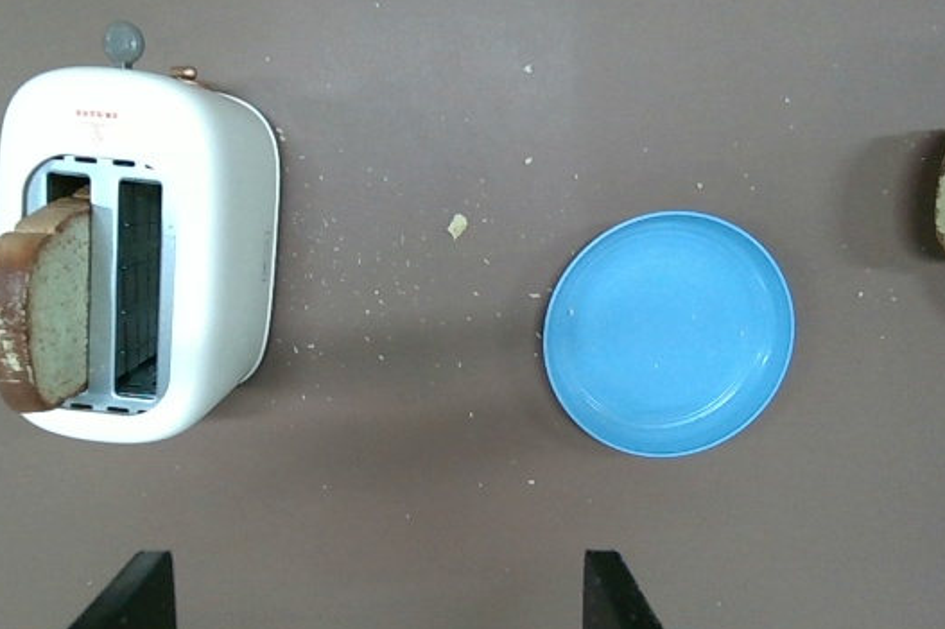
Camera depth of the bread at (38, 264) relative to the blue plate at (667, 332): closer.
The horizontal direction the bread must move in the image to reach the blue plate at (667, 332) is right.
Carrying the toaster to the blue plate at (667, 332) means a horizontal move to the right in the frame.
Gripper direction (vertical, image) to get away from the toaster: down.
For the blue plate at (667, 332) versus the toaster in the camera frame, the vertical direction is down.
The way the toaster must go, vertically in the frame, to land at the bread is down.
